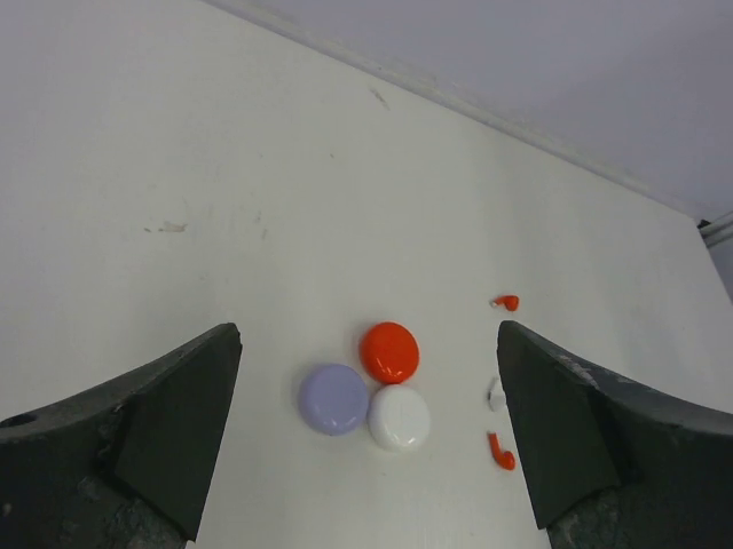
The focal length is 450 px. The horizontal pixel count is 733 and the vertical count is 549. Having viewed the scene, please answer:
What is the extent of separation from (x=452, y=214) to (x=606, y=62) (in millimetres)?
271

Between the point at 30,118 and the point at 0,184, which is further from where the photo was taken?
the point at 30,118

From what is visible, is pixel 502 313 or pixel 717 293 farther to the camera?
pixel 717 293

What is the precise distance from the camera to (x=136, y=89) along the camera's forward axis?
357 millimetres

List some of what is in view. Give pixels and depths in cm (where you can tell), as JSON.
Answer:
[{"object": "red disc", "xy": [389, 351], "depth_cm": 34.1}, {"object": "white earbud", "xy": [496, 395]}, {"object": "red earbud", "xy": [505, 302], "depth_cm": 45.1}]

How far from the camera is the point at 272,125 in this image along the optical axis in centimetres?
41.1

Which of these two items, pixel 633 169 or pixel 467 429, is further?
pixel 633 169

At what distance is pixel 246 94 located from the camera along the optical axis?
0.412 m

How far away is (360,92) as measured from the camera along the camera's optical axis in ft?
1.627

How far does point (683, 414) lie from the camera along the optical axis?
0.076 metres

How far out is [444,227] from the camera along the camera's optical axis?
46.4 cm

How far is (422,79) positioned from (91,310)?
435 millimetres

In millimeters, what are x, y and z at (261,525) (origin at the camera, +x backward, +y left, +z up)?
(-265, 67, -151)

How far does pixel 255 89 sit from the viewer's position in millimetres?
421

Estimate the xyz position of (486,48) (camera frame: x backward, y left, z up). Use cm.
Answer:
(-50.3, -12.8, 25.5)

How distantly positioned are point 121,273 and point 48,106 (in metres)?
0.140

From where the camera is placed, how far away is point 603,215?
645mm

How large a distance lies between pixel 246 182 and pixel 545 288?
340mm
